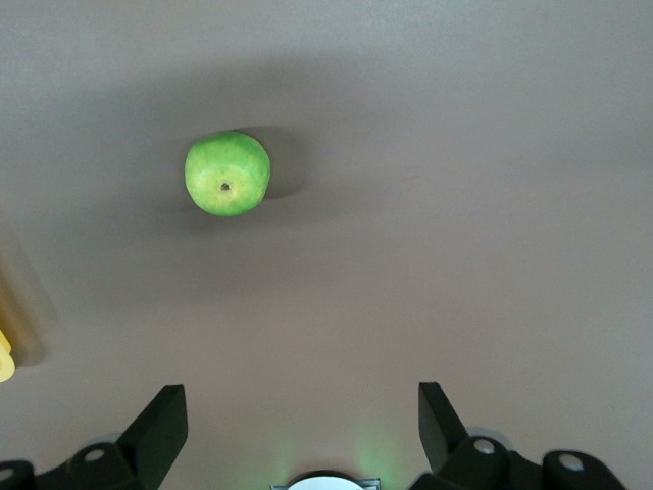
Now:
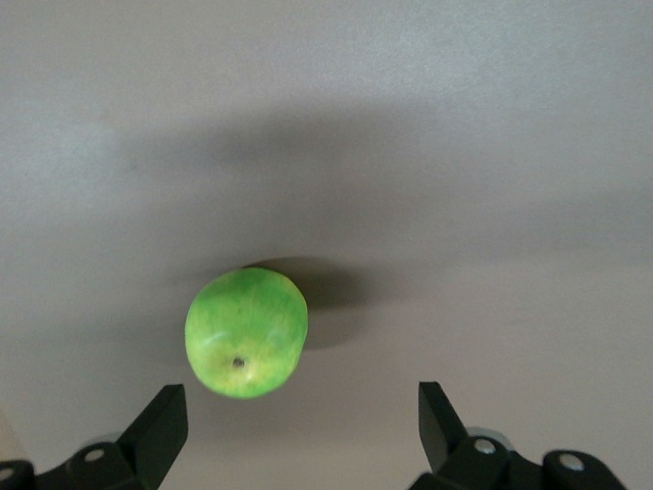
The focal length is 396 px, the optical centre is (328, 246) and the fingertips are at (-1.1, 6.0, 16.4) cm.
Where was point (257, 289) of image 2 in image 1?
[237, 139]
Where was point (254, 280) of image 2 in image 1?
[234, 135]
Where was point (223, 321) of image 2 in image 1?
[215, 156]
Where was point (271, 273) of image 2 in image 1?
[245, 135]
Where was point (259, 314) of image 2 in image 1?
[239, 153]
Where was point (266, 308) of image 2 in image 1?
[243, 150]
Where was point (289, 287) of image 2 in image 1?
[257, 144]
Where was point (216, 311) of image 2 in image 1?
[210, 151]
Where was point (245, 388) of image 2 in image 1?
[229, 205]
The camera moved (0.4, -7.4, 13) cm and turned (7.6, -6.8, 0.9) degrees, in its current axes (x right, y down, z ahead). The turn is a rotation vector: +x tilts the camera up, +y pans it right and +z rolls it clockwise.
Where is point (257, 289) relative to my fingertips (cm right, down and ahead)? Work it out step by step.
In image 1: (237, 139)
Lens distortion: small
Without the rotation = (237, 139) rotated by (-7.6, 6.8, -0.9) degrees = (286, 196)
Disparity in y = 196 - 289 = -93 px
Pixels from centre = 196 - 246 = -50 px
Depth = (focal length * move down - pixels from centre * move ahead) / disparity = (396 * (-7.4) - (-50) * 13) / (-93) = (-2930.4 - (-650)) / (-93) = -2280.4 / (-93) = 24.5 cm
Right of the camera = (x - centre x) * depth / focal length = (257 - 328) * 24.5 / 396 = -4.4 cm
Down from the camera = (y - centre y) * depth / focal length = (289 - 246) * 24.5 / 396 = 2.7 cm
Offset = (right, down, depth) - fingertips = (-4.4, 2.7, 24.5) - (-1.1, 6.0, 16.4) = (-3.3, -3.3, 8.1) cm
Between the fingers? no
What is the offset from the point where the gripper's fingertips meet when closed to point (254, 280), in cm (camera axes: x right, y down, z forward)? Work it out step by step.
In image 1: (234, 135)
Lens distortion: small
Without the rotation = (234, 135) rotated by (-7.6, 6.8, -0.9) degrees = (283, 193)
Disparity in y = 193 - 280 = -87 px
Pixels from centre = 193 - 246 = -53 px
Depth = (focal length * move down - pixels from centre * move ahead) / disparity = (396 * (-7.4) - (-53) * 13) / (-87) = (-2930.4 - (-689)) / (-87) = -2241.4 / (-87) = 25.8 cm
Right of the camera = (x - centre x) * depth / focal length = (254 - 328) * 25.8 / 396 = -4.8 cm
Down from the camera = (y - centre y) * depth / focal length = (280 - 246) * 25.8 / 396 = 2.2 cm
Offset = (right, down, depth) - fingertips = (-4.8, 2.2, 25.8) - (-1.1, 6.0, 16.4) = (-3.7, -3.8, 9.4) cm
Between the fingers? no
